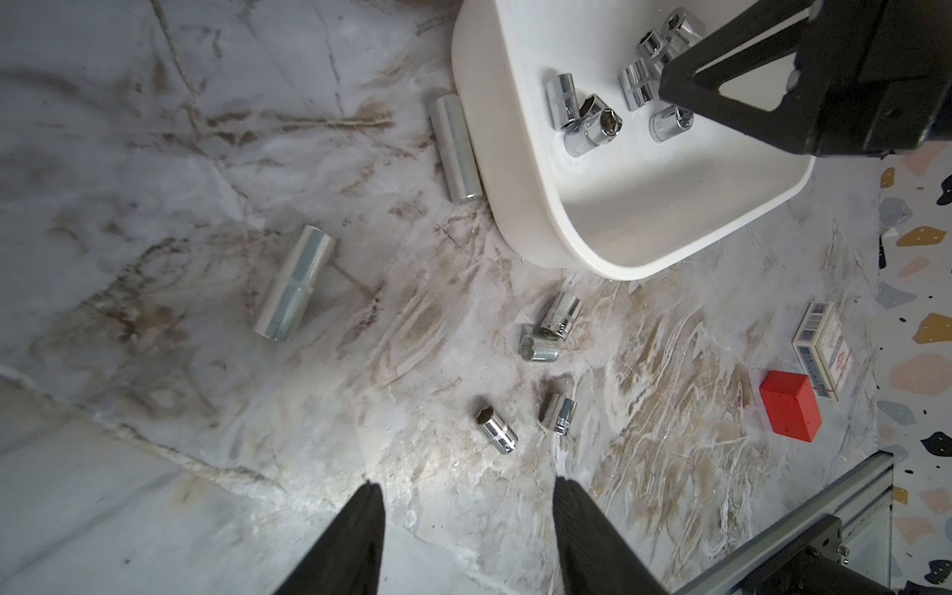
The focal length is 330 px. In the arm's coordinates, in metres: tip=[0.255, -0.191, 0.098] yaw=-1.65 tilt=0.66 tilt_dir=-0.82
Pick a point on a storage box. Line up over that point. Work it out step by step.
Storage box: pixel (821, 348)
Going straight down, the gripper lands at: (393, 413)
Error right in the picture: about 0.435 m
Error up in the picture: about 0.009 m
Picture right, in the arm's axes = (cos(yaw), sin(yaw)) = (cos(-1.65), sin(-1.65)) = (-0.079, -0.997)
Picture up, in the arm's axes = (-sin(yaw), cos(yaw)) = (0.997, -0.079)
Move = error right * picture right + error up * picture up = 0.435 * (-0.079, -0.997) + 0.009 * (0.997, -0.079) = (-0.025, -0.434) m
New position = tip + move = (0.255, -0.191) + (-0.025, -0.434) = (0.230, -0.625) m
Distance to move = sqrt((-0.025)^2 + (-0.434)^2) = 0.435 m
Lined up already (within 0.02 m)? 0.435 >= 0.02, so no
